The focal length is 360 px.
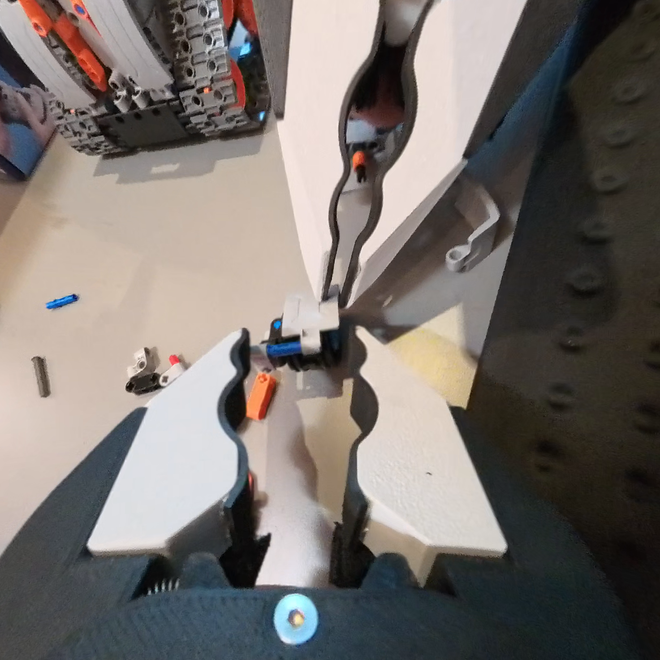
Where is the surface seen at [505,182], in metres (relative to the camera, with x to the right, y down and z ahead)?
(0.083, -0.069, 0.192)

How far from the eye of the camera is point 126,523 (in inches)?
2.31

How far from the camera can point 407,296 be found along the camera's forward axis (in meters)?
0.181

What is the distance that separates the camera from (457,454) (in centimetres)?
7.9

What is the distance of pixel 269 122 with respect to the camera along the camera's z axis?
0.259 metres

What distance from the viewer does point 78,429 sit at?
20.0cm

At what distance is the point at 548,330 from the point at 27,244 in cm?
36.8

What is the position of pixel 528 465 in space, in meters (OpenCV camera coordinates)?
(0.066, 0.046, 0.123)

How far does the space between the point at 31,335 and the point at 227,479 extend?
0.263 m

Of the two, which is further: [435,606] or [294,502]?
[294,502]

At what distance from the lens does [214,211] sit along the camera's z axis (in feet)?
0.789

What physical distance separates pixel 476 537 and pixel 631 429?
9.1cm

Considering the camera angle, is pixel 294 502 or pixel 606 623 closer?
pixel 606 623

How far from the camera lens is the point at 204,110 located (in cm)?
23.5

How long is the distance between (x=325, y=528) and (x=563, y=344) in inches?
4.57

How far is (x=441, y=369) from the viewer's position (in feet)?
0.534

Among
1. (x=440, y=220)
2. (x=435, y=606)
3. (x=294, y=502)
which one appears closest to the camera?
(x=435, y=606)

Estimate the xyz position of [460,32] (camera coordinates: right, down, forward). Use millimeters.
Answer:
(35, -82, 115)

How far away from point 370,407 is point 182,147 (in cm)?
26.7

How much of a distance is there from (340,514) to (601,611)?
108mm

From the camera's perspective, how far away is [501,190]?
0.627ft

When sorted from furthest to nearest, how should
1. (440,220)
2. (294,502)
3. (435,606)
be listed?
(440,220) > (294,502) > (435,606)
